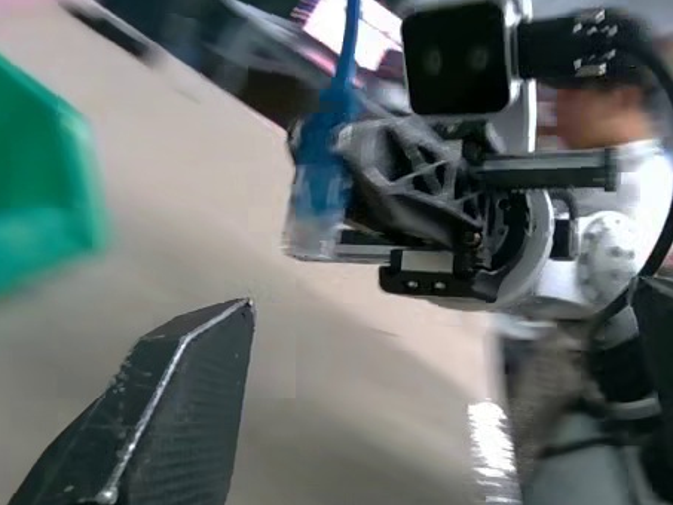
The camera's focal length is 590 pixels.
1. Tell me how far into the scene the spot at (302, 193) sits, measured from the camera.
Looks like 141mm.
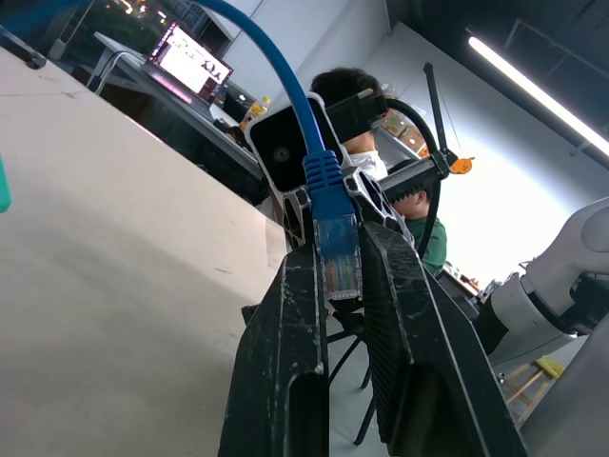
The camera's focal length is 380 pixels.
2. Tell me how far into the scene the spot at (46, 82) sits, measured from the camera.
Looks like 521mm.
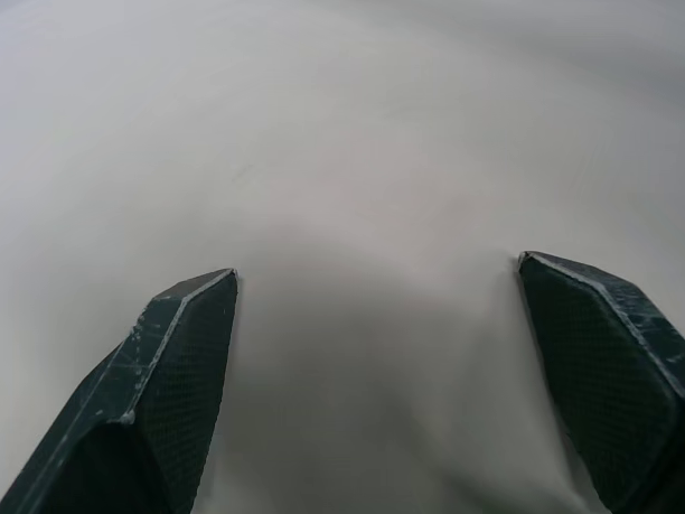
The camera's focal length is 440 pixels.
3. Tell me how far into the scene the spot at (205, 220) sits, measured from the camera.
Looks like 120mm.
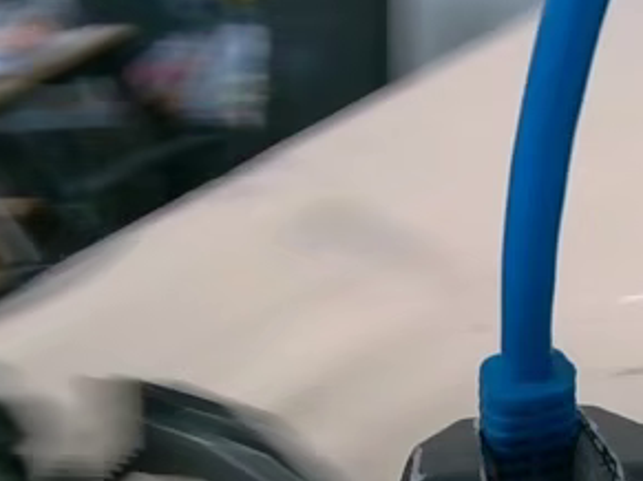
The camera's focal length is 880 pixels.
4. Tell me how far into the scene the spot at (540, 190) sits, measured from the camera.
Looks like 79mm.
